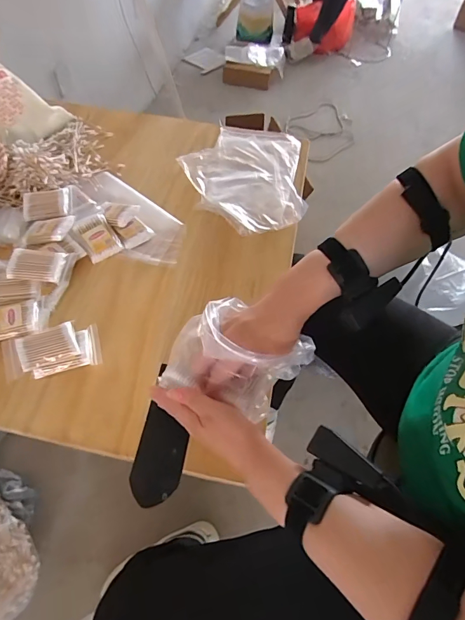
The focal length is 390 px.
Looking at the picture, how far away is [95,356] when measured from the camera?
1.821ft

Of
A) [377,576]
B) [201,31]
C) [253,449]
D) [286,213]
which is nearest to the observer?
[377,576]

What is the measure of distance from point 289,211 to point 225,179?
150 millimetres

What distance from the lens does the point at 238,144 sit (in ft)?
2.90

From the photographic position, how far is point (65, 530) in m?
0.88

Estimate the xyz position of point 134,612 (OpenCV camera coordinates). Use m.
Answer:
(-0.118, 0.362, 0.467)

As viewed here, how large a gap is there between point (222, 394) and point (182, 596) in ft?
0.85

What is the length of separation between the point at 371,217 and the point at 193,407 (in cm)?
28.2

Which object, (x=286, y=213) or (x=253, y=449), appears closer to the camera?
(x=253, y=449)

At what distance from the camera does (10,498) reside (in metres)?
0.84

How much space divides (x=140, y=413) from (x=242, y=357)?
0.634ft

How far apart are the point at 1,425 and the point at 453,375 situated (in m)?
0.53

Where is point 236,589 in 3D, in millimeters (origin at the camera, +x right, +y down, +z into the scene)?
(5, 346, 483)

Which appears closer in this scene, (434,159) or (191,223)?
(434,159)

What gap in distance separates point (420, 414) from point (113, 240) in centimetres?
53.0

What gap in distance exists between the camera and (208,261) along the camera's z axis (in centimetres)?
67.6

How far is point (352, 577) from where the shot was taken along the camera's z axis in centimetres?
29.9

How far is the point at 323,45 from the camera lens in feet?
7.32

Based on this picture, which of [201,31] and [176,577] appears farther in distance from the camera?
[201,31]

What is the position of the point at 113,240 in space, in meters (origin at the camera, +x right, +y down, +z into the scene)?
(-0.204, -0.119, 0.669)

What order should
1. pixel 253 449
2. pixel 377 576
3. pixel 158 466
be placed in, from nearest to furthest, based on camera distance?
pixel 377 576
pixel 253 449
pixel 158 466

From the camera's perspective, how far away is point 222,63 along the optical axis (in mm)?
2231

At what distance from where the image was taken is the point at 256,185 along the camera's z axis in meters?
0.79
